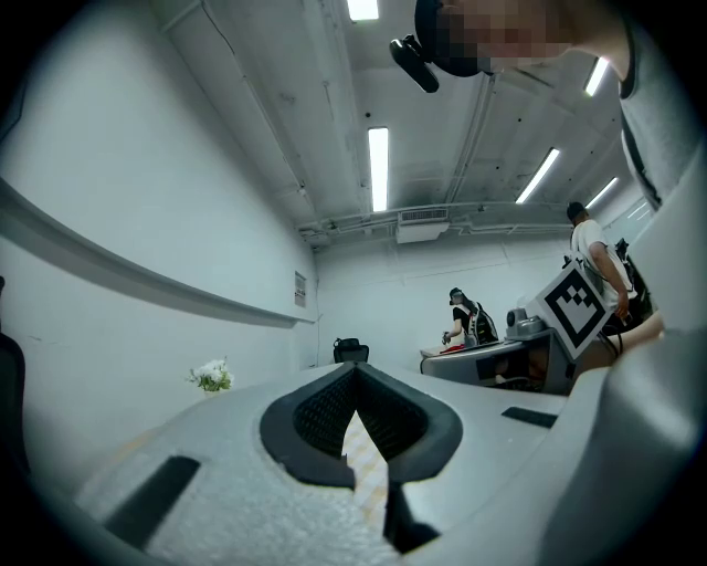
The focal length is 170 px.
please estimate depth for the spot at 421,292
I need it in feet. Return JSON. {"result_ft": 10}
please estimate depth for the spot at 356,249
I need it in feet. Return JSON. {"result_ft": 11}
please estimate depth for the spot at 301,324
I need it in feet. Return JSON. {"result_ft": 8}
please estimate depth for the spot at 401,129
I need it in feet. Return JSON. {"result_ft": 5}
